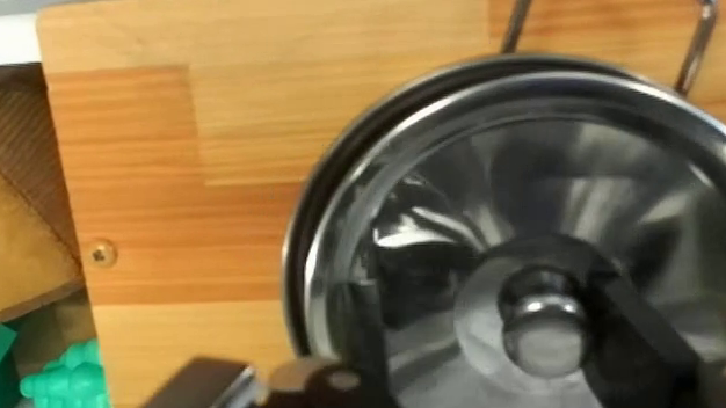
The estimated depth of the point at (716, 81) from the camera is 0.20 m.
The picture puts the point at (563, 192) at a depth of 0.17 m.
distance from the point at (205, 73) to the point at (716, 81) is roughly 0.12 m
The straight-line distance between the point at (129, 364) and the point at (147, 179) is 0.05 m.
